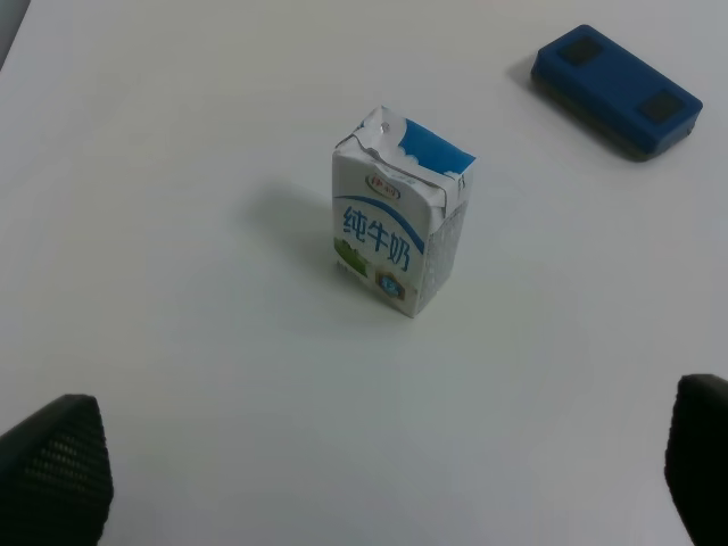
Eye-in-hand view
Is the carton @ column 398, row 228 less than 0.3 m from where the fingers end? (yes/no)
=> yes
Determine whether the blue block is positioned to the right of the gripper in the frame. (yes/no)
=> yes
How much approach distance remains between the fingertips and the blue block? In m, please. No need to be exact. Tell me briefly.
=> Around 0.40 m forward.
